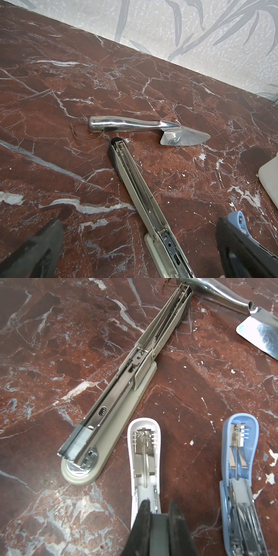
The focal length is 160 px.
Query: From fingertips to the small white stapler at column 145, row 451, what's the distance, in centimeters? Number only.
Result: 5.0
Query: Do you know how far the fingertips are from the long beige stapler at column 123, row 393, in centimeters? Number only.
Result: 10.3
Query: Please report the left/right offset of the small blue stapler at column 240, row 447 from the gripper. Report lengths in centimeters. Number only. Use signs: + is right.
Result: +7.8
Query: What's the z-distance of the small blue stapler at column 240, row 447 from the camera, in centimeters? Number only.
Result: 14.4
